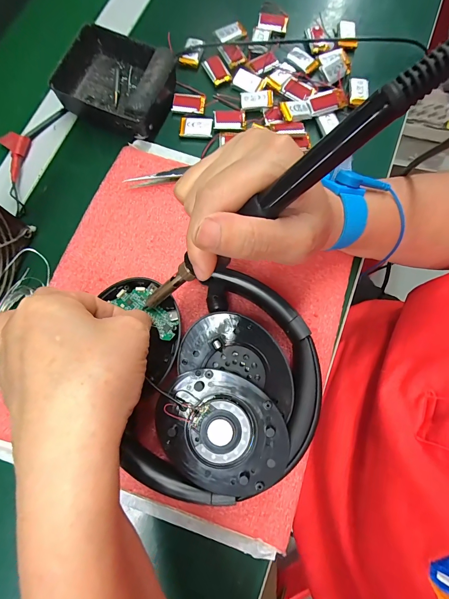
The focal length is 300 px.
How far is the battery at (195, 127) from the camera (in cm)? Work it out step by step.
Opposite edges: (179, 127), (212, 127)
Physical size: about 3.1 cm
Apparent size = 212 - 179 = 33 px
Depth = focal length * physical size / apparent size = 300 * 3.1 / 33 = 28.2 cm
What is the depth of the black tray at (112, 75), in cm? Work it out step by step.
Opposite edges: (55, 69), (171, 107)
Physical size: about 11.4 cm
Apparent size = sqrt((171 - 55)^2 + (107 - 69)^2) = 122 px
Depth = focal length * physical size / apparent size = 300 * 11.4 / 122 = 28.0 cm
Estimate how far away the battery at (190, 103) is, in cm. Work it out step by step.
Opposite edges: (172, 102), (205, 106)
Physical size: about 3.2 cm
Apparent size = sqrt((205 - 172)^2 + (106 - 102)^2) = 33 px
Depth = focal length * physical size / apparent size = 300 * 3.2 / 33 = 29.1 cm
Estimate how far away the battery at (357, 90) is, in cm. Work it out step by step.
Opposite edges: (357, 78), (357, 106)
Physical size: about 2.8 cm
Apparent size = 106 - 78 = 28 px
Depth = focal length * physical size / apparent size = 300 * 2.8 / 28 = 30.0 cm
